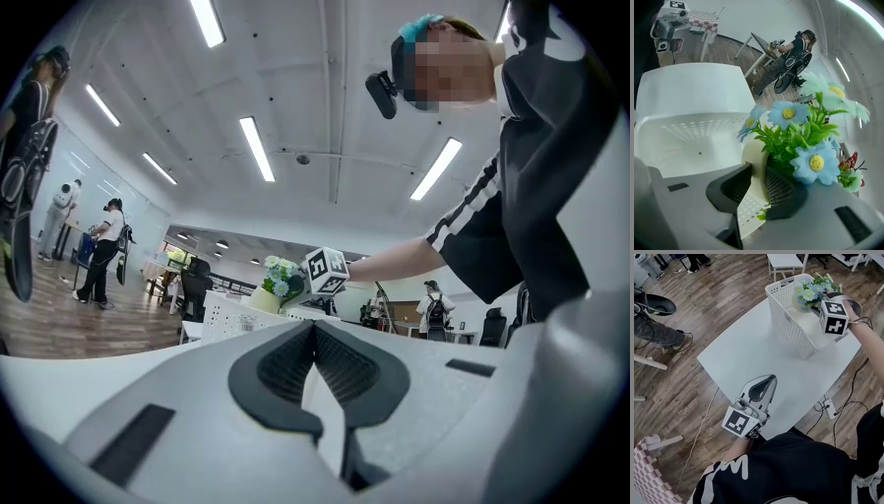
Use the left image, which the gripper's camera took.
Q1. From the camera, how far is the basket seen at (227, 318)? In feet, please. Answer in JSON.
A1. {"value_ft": 1.0}

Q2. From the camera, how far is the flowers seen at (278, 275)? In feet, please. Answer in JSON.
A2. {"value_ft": 1.2}

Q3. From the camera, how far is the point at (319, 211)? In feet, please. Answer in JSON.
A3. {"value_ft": 11.9}

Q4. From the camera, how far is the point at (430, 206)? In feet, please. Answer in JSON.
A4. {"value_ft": 9.2}

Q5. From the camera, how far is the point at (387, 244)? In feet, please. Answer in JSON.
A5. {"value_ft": 10.6}

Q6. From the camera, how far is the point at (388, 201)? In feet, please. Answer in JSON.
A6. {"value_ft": 10.3}

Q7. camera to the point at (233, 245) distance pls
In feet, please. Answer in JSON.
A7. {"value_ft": 19.5}

